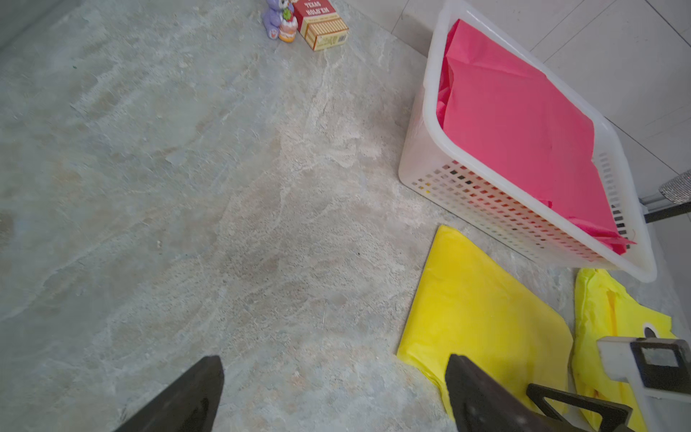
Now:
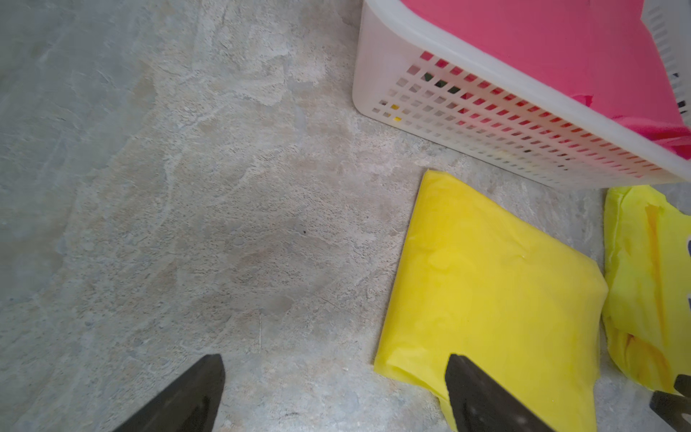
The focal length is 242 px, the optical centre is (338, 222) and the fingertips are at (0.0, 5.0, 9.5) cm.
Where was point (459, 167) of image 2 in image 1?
[465, 232]
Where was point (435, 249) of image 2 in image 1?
[444, 279]
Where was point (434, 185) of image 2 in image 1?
[445, 235]
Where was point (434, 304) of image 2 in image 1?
[443, 321]
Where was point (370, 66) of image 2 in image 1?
[418, 159]
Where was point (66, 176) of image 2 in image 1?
[226, 187]
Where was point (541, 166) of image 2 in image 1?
[524, 242]
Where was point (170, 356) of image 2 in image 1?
[268, 316]
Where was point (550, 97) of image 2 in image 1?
[526, 198]
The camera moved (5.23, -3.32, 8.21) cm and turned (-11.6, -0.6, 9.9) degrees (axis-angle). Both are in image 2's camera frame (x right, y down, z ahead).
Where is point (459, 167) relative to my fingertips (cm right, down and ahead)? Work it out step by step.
Same point in image 1: (465, 232)
Lens distortion: small
Without the rotation = (465, 232) rotated by (11.6, 0.6, -9.9) degrees = (467, 160)
Parallax in x = 467 - 459 = 8 px, too small to triangulate
Depth by eye ≈ 24.6 cm
Right of the camera ≈ 12.3 cm
Down from the camera ≈ -5.3 cm
Offset = (right, down, depth) - fingertips = (12.3, -5.3, 24.6) - (0.0, 5.0, 9.5) = (12.3, -10.3, 15.1) cm
Would the fingertips close on that exact spot? no
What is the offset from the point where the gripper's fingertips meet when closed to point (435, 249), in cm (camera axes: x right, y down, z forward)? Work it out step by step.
Same point in image 1: (444, 279)
Lens distortion: small, but non-square pixels can throw off triangulation
Depth by eye ≈ 20.3 cm
Right of the camera ≈ 8.2 cm
Down from the camera ≈ 2.1 cm
Offset = (right, down, depth) - fingertips = (8.2, 2.1, 20.3) - (0.0, 5.0, 9.5) = (8.2, -2.9, 10.8) cm
Would the fingertips close on that exact spot? no
